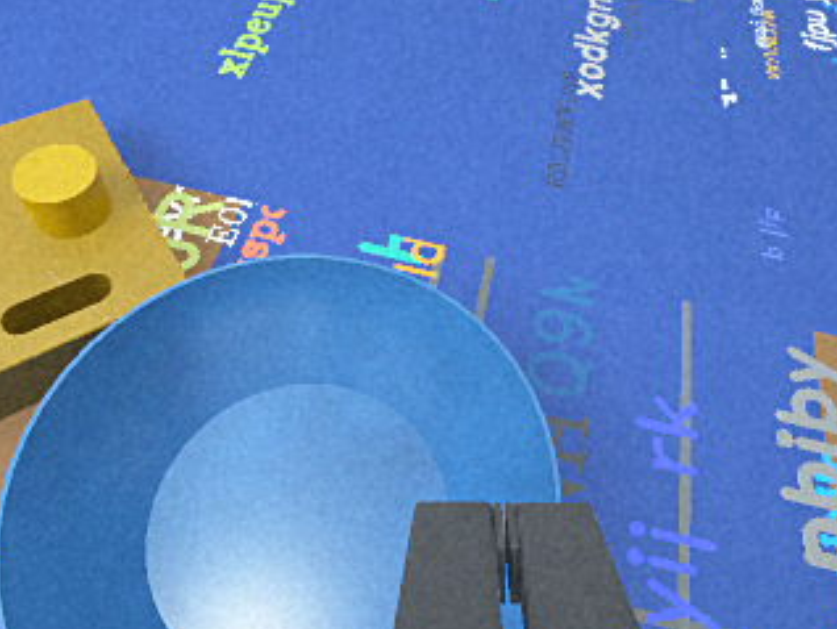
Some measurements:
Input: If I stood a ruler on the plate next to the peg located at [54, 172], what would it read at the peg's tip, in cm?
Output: 1.9 centimetres
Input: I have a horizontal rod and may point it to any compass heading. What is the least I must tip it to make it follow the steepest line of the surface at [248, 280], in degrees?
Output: 71 deg
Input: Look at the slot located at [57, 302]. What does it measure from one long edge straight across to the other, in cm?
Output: 1.2 centimetres
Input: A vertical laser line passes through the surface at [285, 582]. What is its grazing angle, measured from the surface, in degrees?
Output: 90 deg
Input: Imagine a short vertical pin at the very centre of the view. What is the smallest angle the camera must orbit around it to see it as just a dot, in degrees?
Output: 31 deg
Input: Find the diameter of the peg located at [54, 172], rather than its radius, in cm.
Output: 2.5 centimetres
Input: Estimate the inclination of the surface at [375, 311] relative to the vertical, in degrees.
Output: 31 deg
